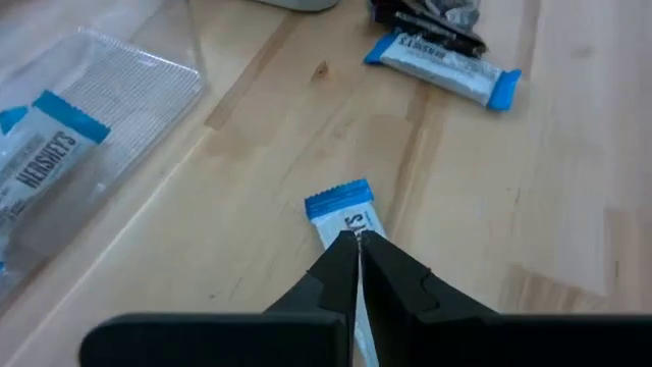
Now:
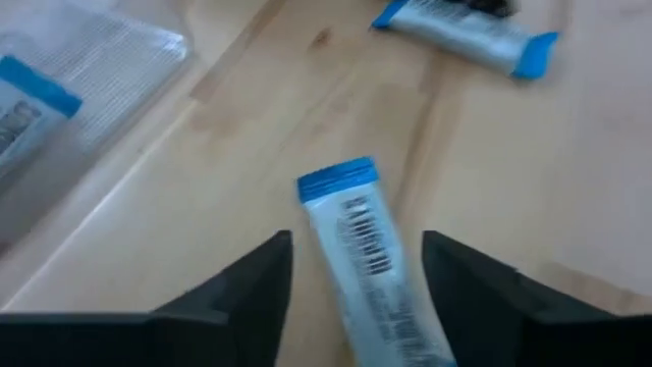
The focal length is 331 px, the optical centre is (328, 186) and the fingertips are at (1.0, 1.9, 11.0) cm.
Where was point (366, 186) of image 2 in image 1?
[363, 204]
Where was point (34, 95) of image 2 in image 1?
[68, 125]
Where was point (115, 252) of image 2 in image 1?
[147, 263]
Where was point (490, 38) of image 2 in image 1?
[466, 75]
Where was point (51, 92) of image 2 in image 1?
[83, 122]
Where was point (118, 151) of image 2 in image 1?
[143, 173]
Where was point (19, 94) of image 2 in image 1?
[58, 125]
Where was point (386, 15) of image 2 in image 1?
[376, 52]
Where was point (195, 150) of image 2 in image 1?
[211, 173]
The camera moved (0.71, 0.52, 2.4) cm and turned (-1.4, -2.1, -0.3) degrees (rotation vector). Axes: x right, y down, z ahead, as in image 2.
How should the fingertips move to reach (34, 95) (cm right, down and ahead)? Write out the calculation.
Match in image 1: (68, 125)
Lens distortion: small
Without the rotation = (68, 125) rotated by (1.4, 2.1, 0.3) degrees = (86, 117)
Disparity in x = 86 - 34 = 52 px
Pixels from centre = 86 - 328 = -242 px
Depth = (focal length · move right - pixels from centre · move ahead) / disparity = (331 · 0.71 - (-242) · 2.4) / 52 = (235.01 - (-580.8)) / 52 = 815.81 / 52 = 15.7 cm
Right of the camera ≈ -14.2 cm
Down from the camera ≈ -4.4 cm
From the fingertips = (right, down, depth) - fingertips = (-14.2, -4.4, 15.7) - (1.0, 1.9, 11.0) = (-15.2, -6.3, 4.7) cm
If I closed now, would that point be between the fingertips? no
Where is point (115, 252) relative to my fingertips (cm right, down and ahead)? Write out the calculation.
Match in image 1: (147, 263)
Lens distortion: small
Without the rotation = (147, 263) rotated by (1.4, 2.1, 0.3) degrees = (163, 252)
Disparity in x = 163 - 115 = 48 px
Pixels from centre = 163 - 328 = -165 px
Depth = (focal length · move right - pixels from centre · move ahead) / disparity = (331 · 0.71 - (-165) · 2.4) / 48 = (235.01 - (-396)) / 48 = 631.01 / 48 = 13.1 cm
Right of the camera = (x - centre x) · depth / focal length = (115 - 328) · 13.1 / 331 = -8.4 cm
Down from the camera = (y - centre y) · depth / focal length = (252 - 186) · 13.1 / 331 = 2.6 cm
From the fingertips = (right, down, depth) - fingertips = (-8.4, 2.6, 13.1) - (1.0, 1.9, 11.0) = (-9.4, 0.7, 2.1) cm
If I closed now, would that point be between the fingertips? no
